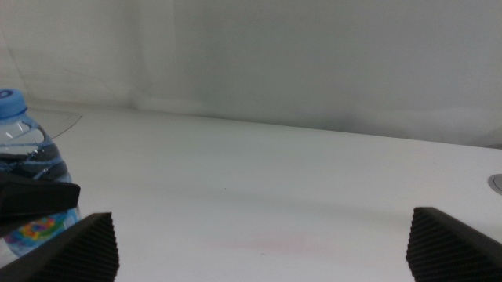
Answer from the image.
<question>Left or right of the claw is the bottle @ (x=22, y=149)?</question>
<answer>Left for the bottle @ (x=22, y=149).</answer>
<question>Moving forward 9.1 cm along where it's aimed, does the hand stay short of the bottle @ (x=22, y=149)?</question>
<answer>Yes.</answer>
